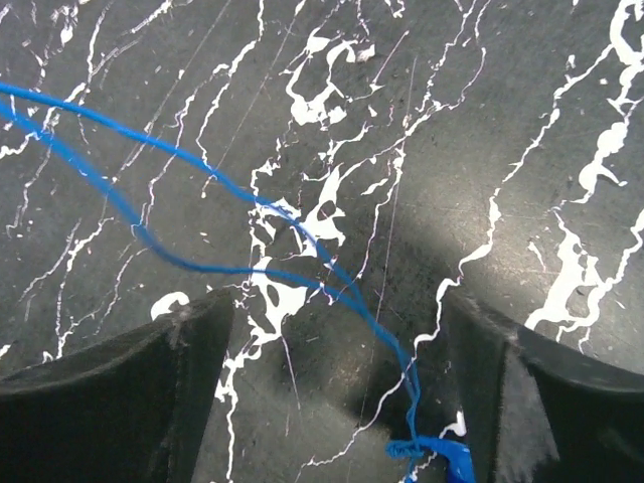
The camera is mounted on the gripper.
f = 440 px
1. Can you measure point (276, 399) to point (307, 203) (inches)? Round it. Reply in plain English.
About 3 inches apart.
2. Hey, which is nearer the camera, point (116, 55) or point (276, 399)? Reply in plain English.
The closer one is point (276, 399).
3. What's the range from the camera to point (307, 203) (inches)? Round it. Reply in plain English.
It's about 7 inches away.
